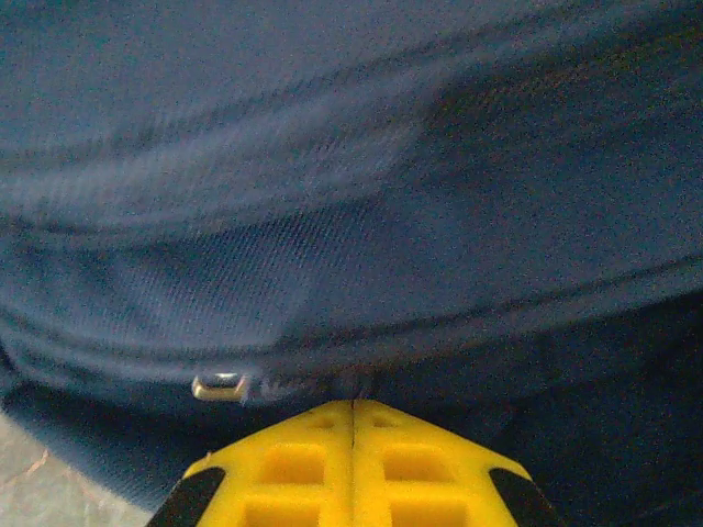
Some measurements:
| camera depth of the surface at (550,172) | 7.0 centimetres |
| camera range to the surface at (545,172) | 7.0 centimetres |
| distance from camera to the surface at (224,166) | 6.9 centimetres |
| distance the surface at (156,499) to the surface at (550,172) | 9.9 centimetres |
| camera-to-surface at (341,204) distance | 7.0 centimetres |
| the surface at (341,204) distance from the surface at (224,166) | 2.0 centimetres |
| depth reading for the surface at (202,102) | 6.8 centimetres |
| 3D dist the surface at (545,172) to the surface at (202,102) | 5.7 centimetres |
